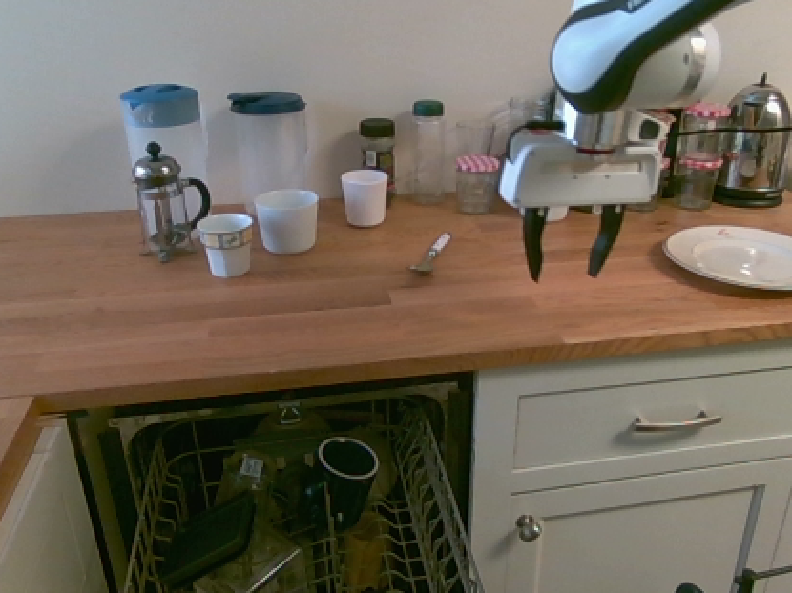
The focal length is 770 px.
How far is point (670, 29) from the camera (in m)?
0.643
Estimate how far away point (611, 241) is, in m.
0.944
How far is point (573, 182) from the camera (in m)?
0.882
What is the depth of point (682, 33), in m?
0.646
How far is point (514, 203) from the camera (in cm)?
86.8
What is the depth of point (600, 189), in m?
0.898
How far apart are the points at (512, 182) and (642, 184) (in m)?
0.173
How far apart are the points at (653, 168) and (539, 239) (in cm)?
16.1
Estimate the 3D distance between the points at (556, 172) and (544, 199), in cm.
3.3
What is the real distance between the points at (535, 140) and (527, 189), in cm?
5.6
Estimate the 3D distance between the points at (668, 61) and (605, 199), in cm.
21.8
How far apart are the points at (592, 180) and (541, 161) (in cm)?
7.4
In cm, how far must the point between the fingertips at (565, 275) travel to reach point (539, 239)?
7.7
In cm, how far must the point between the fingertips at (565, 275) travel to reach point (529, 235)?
7.9
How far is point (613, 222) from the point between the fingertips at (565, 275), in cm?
8.7
